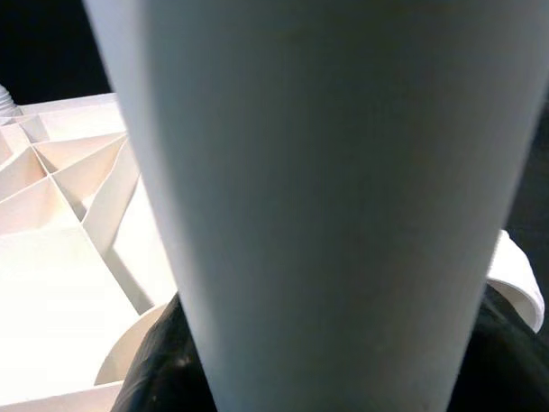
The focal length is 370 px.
which is nearer, the point at (516,9) or the point at (530,334)
The nearer to the camera, of the point at (516,9) and the point at (530,334), is the point at (516,9).
Depth of the point at (346,234) from the viewer in cm?
The z-distance from the camera to the point at (346,234) is 4.8 centimetres.
what is distance of the point at (233,76) to the camera
Use cm.
In this image, the depth of the point at (233,76) is roughly 4.1 centimetres.
I want to know how far the point at (282,125) is from the camera. Use cm.
The point at (282,125) is at a depth of 4.3 centimetres.
